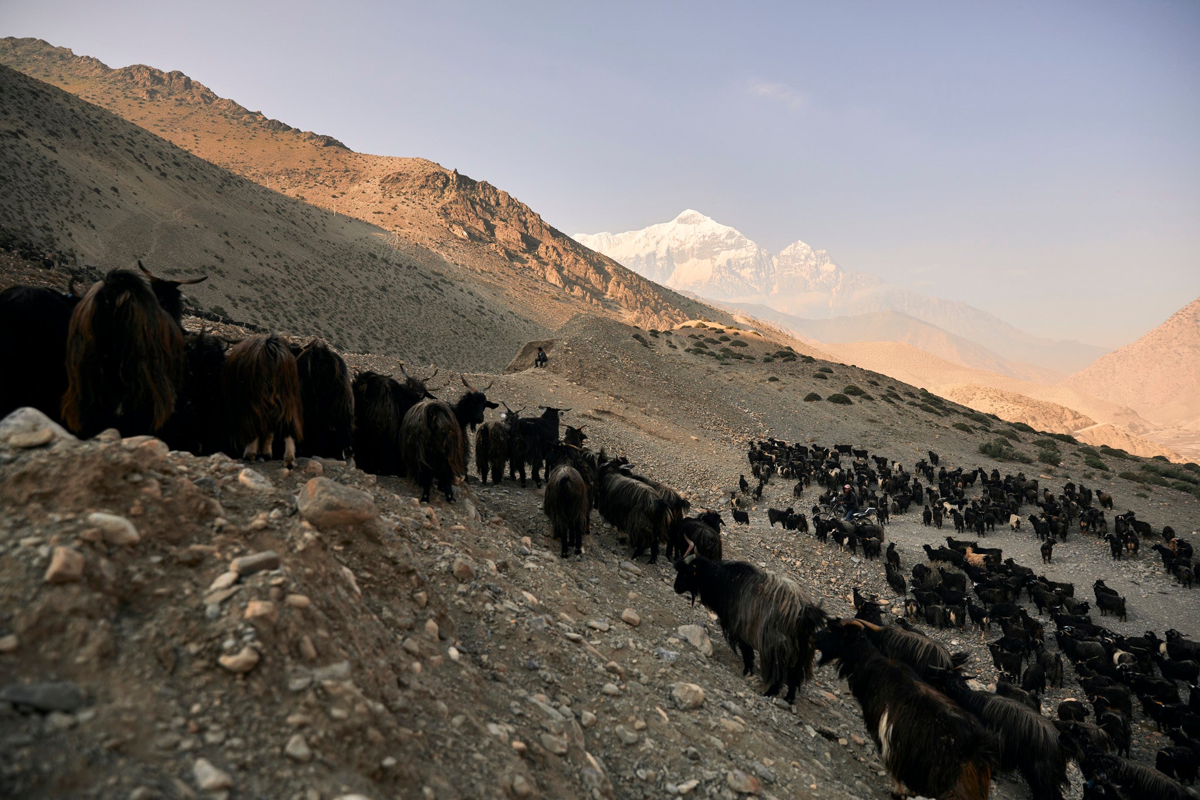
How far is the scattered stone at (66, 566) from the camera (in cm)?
236.3
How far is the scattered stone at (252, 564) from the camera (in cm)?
291.2
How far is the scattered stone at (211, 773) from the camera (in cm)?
204.7
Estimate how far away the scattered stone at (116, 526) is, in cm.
269.5
